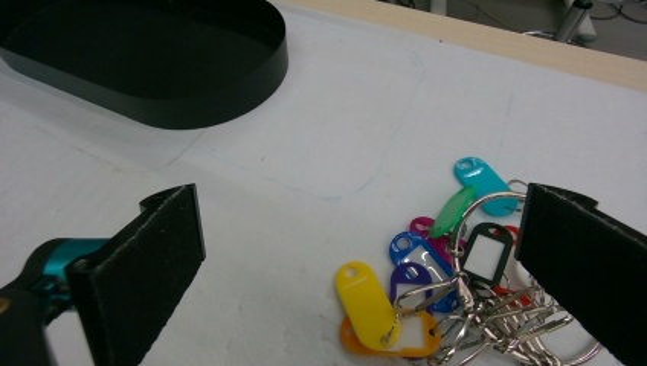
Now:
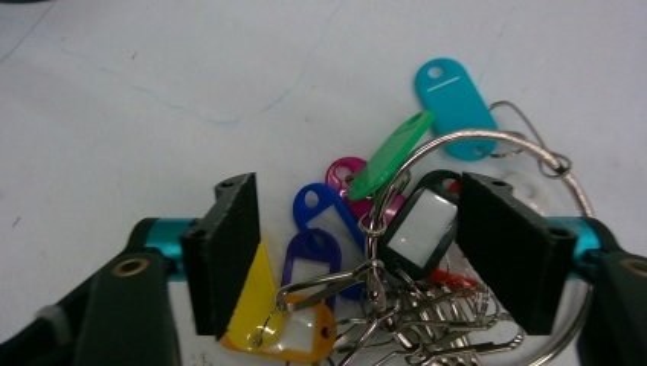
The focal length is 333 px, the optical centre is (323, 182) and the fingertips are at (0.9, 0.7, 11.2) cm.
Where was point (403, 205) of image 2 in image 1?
[466, 244]
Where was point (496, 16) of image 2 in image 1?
[495, 133]
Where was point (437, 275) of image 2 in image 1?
[501, 288]
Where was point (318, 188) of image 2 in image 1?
[406, 235]
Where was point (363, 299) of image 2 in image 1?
[454, 309]
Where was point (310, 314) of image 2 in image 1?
[417, 321]
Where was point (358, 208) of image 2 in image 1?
[439, 243]
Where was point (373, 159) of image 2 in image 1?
[440, 215]
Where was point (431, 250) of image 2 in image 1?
[494, 270]
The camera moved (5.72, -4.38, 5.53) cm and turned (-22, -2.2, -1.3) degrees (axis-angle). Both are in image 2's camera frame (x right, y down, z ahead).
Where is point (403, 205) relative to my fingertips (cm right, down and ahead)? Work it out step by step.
Match in image 1: (466, 244)
Lens distortion: small
With the camera's turn undone = (466, 244) rotated by (22, 2.2, 1.3) degrees = (482, 118)
Parallax in y = 118 - 205 = -87 px
Pixels from centre = 118 - 182 = -64 px
Depth = (focal length * move down - pixels from centre * move ahead) / parallax = (333 * (-4.38) - (-64) * 5.53) / (-87) = (-1458.54 - (-353.92)) / (-87) = -1104.62 / (-87) = 12.7 cm
Right of the camera = (x - centre x) * depth / focal length = (403 - 323) * 12.7 / 333 = 3.1 cm
Down from the camera = (y - centre y) * depth / focal length = (205 - 182) * 12.7 / 333 = 0.9 cm
Offset = (right, down, depth) - fingertips = (3.1, 0.9, 12.7) - (0.9, 0.7, 11.2) = (2.2, 0.2, 1.5) cm
Between the fingers? maybe
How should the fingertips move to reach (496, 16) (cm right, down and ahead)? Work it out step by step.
Match in image 1: (495, 133)
Lens distortion: small
With the camera's turn undone = (495, 133) rotated by (22, 2.2, 1.3) degrees = (541, -11)
Parallax in x = 541 - 496 = 45 px
Pixels from centre = 541 - 323 = 218 px
Depth = (focal length * move right - pixels from centre * move ahead) / parallax = (333 * 5.72 - 218 * 5.53) / 45 = (1904.76 - 1205.54) / 45 = 699.22 / 45 = 15.5 cm
Right of the camera ≈ 8.2 cm
Down from the camera ≈ -7.8 cm
Offset = (right, down, depth) - fingertips = (8.2, -7.8, 15.5) - (0.9, 0.7, 11.2) = (7.3, -8.5, 4.3) cm
Between the fingers? no
